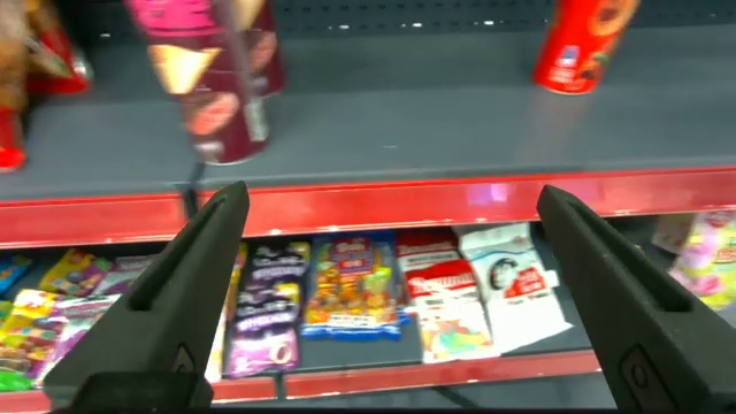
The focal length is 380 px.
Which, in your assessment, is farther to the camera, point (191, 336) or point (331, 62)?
point (331, 62)

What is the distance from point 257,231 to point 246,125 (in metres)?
0.09

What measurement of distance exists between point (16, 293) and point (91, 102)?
52.3 cm

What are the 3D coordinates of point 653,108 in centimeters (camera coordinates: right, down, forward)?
(29.1, -10.8, 38.5)

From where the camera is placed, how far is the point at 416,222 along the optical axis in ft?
1.05

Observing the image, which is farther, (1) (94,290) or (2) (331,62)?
(1) (94,290)

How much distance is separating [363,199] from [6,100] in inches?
13.74

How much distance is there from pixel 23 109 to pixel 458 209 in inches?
17.59

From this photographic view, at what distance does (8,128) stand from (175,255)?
0.38 m

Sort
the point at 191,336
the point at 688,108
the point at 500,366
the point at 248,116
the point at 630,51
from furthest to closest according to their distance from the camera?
the point at 500,366, the point at 630,51, the point at 688,108, the point at 248,116, the point at 191,336

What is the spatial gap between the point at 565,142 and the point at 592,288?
0.950 feet

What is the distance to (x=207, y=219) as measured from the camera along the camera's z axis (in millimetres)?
105

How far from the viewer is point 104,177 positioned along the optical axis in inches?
12.41

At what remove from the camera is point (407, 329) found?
645 millimetres

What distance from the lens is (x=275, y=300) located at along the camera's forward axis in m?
0.67

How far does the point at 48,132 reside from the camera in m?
0.36

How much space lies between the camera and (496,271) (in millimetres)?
678

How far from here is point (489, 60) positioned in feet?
1.51

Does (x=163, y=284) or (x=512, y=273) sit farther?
(x=512, y=273)

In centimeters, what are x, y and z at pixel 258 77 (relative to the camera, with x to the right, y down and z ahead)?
(-11.4, -13.9, 38.2)

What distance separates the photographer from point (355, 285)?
26.42 inches

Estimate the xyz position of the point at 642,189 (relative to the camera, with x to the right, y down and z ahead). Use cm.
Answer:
(23.2, -2.1, 32.0)

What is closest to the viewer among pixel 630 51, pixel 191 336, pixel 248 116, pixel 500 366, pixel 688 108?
pixel 191 336
